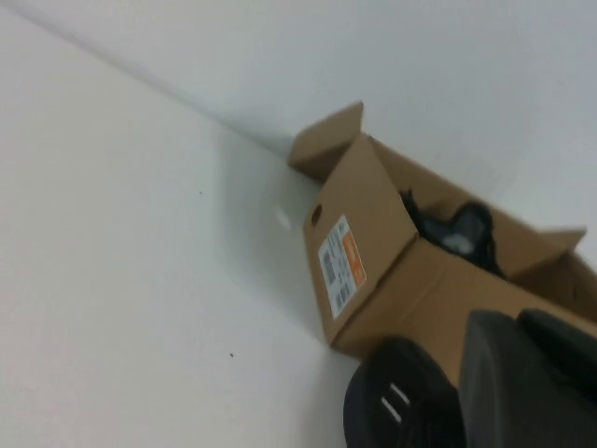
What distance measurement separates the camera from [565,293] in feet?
2.234

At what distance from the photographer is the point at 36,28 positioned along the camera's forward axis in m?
0.724

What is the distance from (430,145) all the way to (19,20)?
57.6 cm

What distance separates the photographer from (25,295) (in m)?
0.360

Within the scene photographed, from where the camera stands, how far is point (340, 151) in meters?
0.695

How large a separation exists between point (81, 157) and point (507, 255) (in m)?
0.507

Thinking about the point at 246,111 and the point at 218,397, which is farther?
the point at 246,111

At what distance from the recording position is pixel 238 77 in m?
0.761

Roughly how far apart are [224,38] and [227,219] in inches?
11.23

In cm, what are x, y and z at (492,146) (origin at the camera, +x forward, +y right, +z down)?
(82.8, 28.9, -12.5)

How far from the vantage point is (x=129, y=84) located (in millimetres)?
738

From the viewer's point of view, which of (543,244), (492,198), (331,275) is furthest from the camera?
(492,198)

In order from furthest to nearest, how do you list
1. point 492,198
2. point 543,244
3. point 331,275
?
point 492,198 > point 543,244 > point 331,275

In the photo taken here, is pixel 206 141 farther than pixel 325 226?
Yes

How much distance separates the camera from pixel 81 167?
51.4 cm

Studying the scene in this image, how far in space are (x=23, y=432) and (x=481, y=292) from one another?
1.090 feet

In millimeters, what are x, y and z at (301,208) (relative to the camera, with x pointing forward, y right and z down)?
(695, 9, -28)

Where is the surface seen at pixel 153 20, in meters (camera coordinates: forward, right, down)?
(0.718, -0.179, -0.268)

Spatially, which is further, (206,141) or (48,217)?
(206,141)

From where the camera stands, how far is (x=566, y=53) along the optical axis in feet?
2.470

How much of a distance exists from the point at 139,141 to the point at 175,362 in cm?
31.8

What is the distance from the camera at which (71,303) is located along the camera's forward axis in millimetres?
374

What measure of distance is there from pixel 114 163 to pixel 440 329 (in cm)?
34.1
